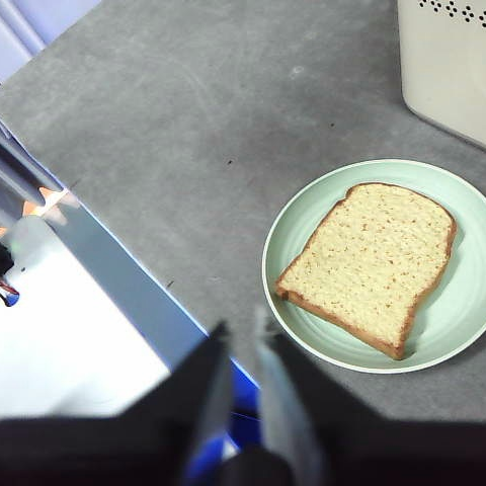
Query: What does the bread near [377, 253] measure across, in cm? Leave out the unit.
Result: 10.9
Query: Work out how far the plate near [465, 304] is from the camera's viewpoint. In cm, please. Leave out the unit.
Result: 36.0
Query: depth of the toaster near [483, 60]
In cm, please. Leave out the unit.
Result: 33.8
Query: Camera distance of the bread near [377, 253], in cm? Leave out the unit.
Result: 38.4
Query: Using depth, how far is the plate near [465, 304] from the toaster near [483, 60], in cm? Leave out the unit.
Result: 18.4
